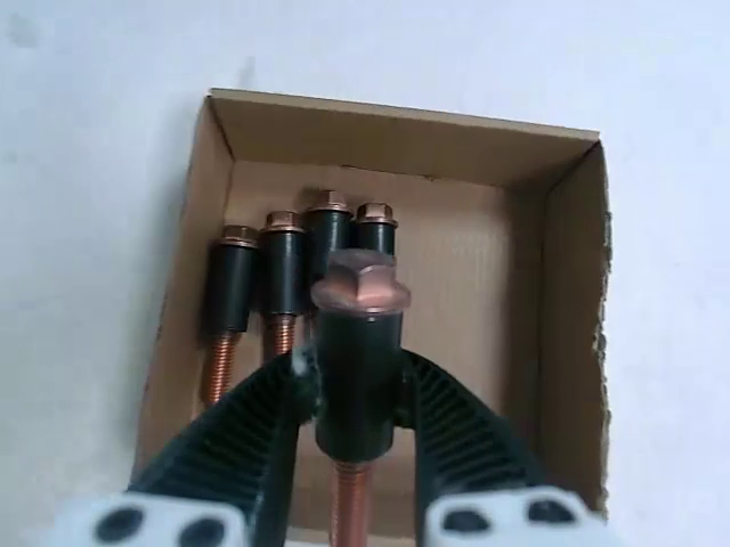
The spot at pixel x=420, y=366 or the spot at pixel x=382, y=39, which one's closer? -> spot at pixel x=420, y=366
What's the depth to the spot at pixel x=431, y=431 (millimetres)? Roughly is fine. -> 98
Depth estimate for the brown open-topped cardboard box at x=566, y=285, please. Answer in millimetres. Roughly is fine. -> 189
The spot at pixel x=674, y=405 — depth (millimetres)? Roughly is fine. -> 210
